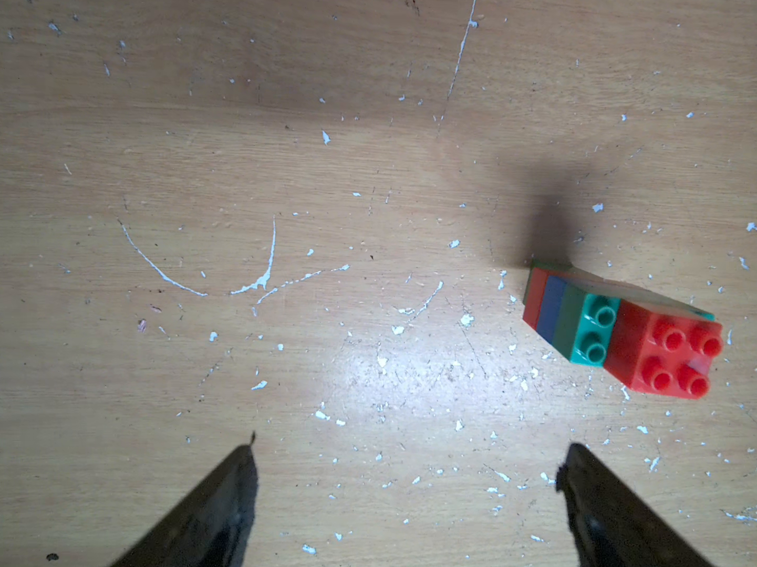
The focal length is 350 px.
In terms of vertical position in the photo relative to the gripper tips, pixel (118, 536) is further down.
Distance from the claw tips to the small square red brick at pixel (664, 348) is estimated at 11.4cm.
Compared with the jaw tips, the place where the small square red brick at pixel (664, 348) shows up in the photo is higher.
